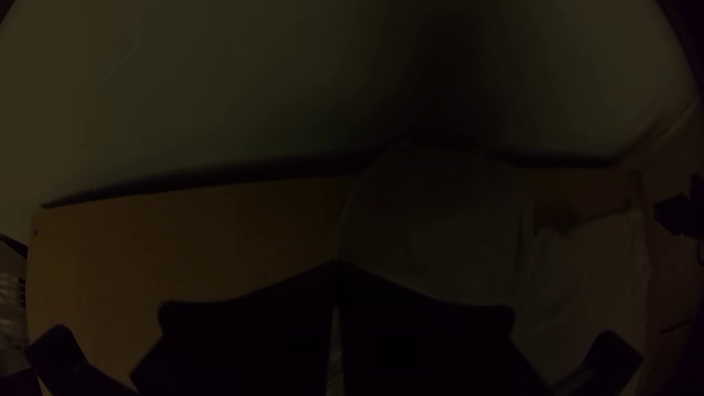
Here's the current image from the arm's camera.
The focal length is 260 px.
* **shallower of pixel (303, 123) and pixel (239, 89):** pixel (239, 89)
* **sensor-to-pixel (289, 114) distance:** 17 cm
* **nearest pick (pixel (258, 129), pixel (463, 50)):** pixel (463, 50)
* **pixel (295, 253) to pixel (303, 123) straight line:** 9 cm
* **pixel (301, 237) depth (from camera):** 18 cm
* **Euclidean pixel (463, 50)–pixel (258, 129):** 16 cm
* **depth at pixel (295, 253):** 17 cm
